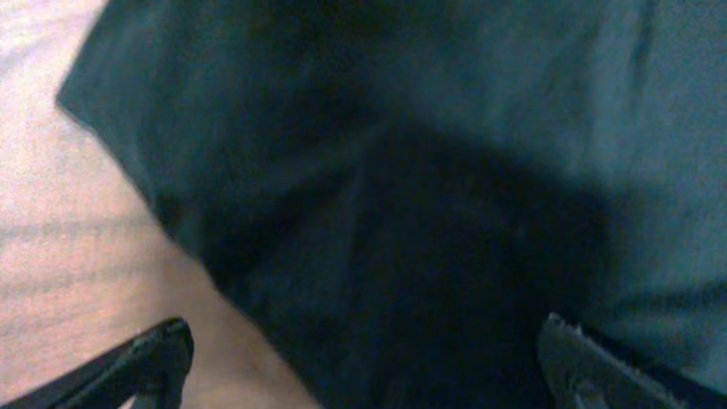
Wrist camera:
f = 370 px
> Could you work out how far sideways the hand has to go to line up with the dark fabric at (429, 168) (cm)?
1.9 to the right
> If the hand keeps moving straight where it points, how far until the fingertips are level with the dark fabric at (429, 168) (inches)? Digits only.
1.1
